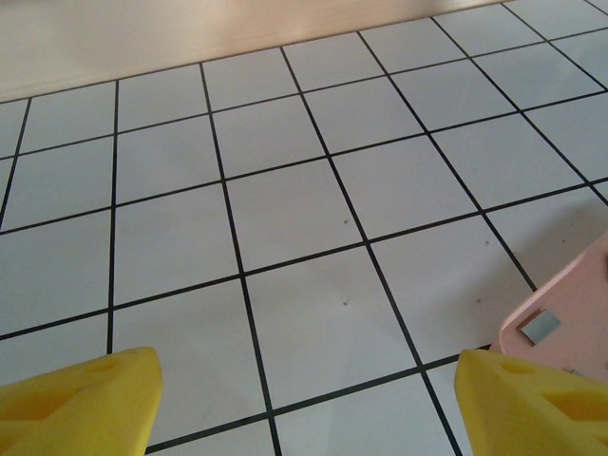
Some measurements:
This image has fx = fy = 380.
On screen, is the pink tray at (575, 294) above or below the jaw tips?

above

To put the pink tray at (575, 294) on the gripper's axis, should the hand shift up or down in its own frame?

down

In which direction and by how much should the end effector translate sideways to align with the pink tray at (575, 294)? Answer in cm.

right by 18.8 cm

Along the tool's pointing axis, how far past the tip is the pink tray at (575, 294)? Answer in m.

0.144 m

